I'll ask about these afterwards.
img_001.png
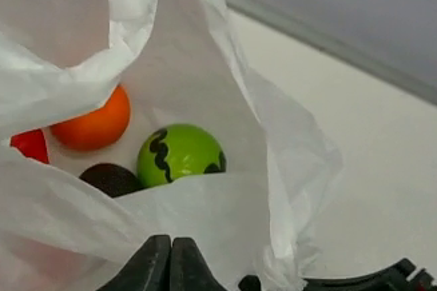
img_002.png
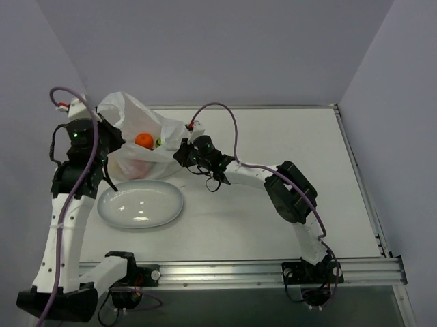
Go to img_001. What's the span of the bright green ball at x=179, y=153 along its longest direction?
0.077 m
